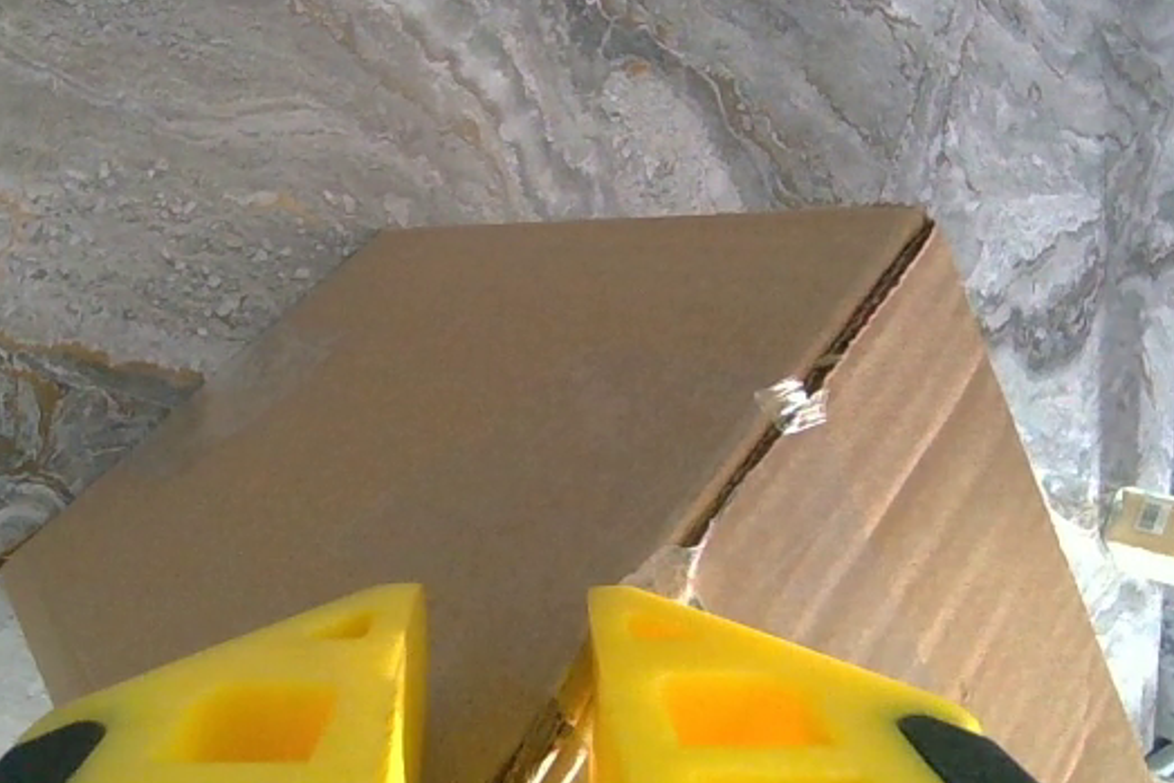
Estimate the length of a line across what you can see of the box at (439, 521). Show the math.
Actual span ~ 20.3 cm
Endpoints: (52, 521), (1049, 521)
Apparent span = 1049 - 52 = 997 px
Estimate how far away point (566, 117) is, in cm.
29.2
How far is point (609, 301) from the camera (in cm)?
14.6
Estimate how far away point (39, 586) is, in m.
0.18
